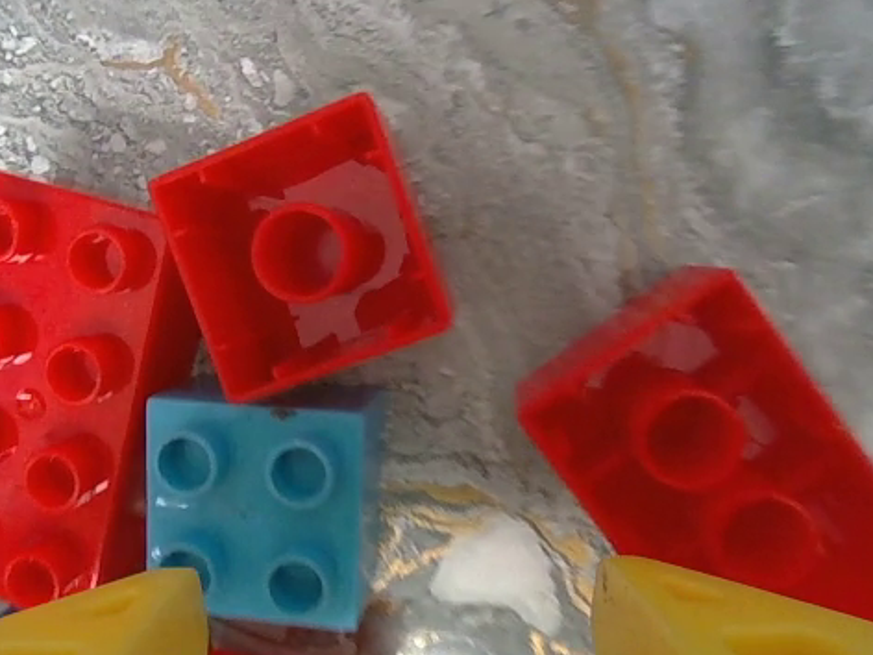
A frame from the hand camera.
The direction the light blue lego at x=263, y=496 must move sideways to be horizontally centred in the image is right.
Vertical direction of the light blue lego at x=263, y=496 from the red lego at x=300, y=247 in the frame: down
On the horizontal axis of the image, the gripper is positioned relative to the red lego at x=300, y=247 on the right.
